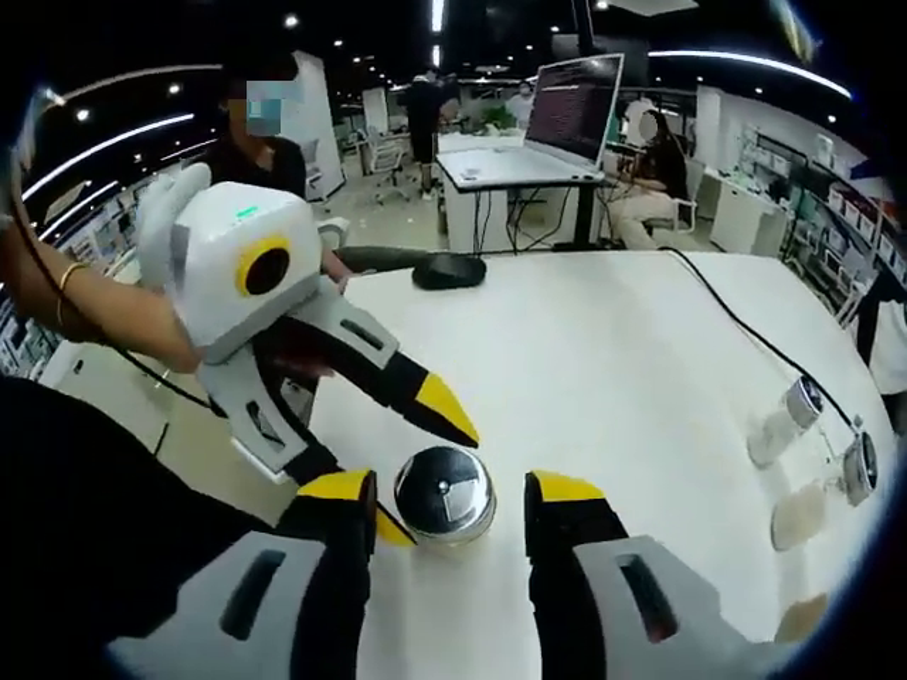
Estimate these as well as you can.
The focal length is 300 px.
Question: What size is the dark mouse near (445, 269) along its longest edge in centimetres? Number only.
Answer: 9.7

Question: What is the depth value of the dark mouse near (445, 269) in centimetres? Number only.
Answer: 38.6

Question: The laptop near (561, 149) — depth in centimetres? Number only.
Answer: 48.5

